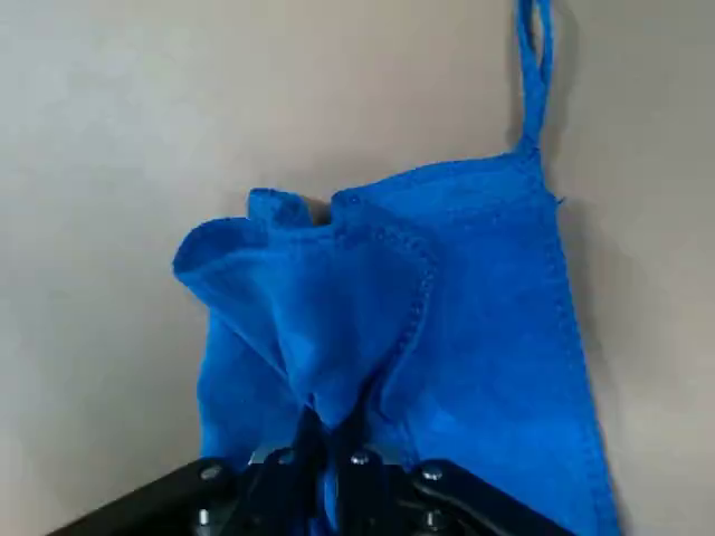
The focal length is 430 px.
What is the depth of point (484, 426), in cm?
15.0
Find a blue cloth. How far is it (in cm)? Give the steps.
Location: (428, 290)
Endpoints: (210, 314), (564, 267)
Size in the image = √((564 − 210)² + (314 − 267)²) = 357 px
Actual size ≈ 11.7 cm
Distance from the camera = focal length × actual size ÷ size in the image = 430 × 11.7 ÷ 357 = 14.1 cm
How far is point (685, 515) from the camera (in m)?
0.130
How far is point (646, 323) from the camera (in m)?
0.123
